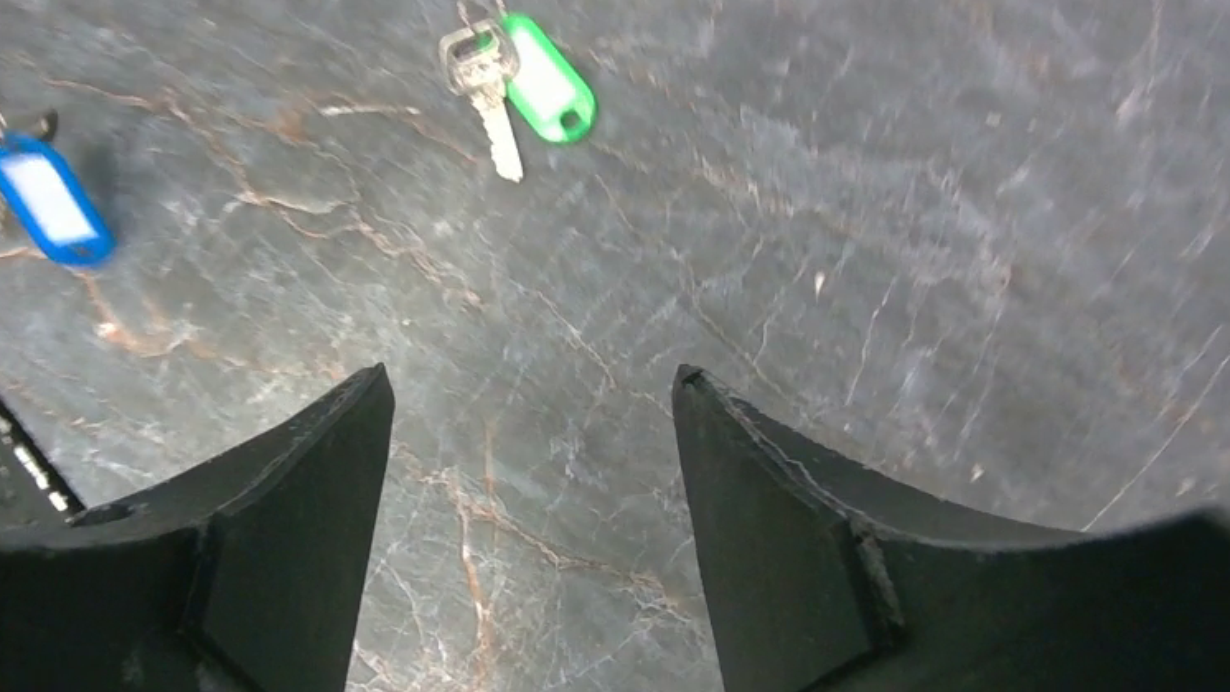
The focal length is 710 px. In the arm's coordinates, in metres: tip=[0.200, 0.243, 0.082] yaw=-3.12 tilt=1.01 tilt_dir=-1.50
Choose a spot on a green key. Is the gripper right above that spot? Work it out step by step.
Green key: pixel (549, 94)
Where the gripper would land: (555, 384)
Offset right in the image ≈ -0.001 m
Offset up in the image ≈ 0.093 m
Image right, in the arm's axes = (cos(yaw), sin(yaw)) = (cos(-3.12), sin(-3.12)) = (-1.000, -0.022)
Image up, in the arm's axes = (-sin(yaw), cos(yaw)) = (0.022, -1.000)
Move = offset right · image right + offset up · image up = -0.001 · (-1.000, -0.022) + 0.093 · (0.022, -1.000) = (0.003, -0.093) m
Goal = tip + move = (0.200, 0.243) + (0.003, -0.093) = (0.203, 0.150) m
Distance to move = √(0.003² + (-0.093)²) = 0.093 m
Lined up (within 0.02 m)? 0.093 ≥ 0.02, so no
